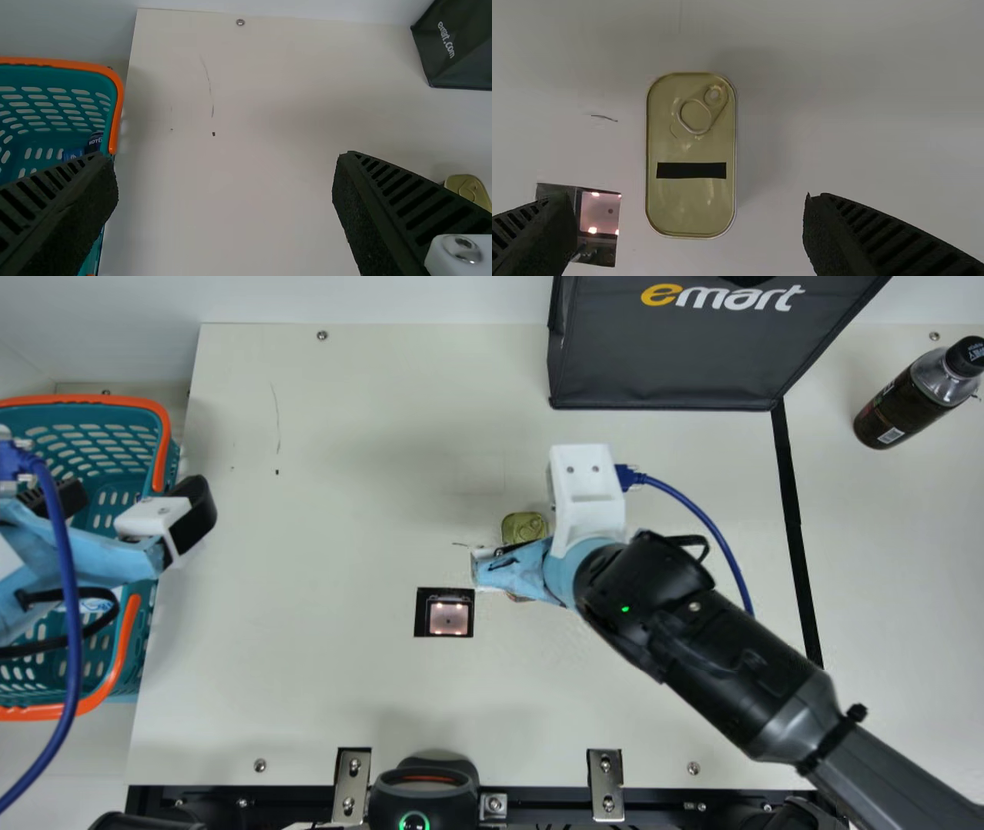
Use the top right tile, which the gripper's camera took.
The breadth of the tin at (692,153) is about 55 mm.
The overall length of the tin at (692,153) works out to 100 mm.
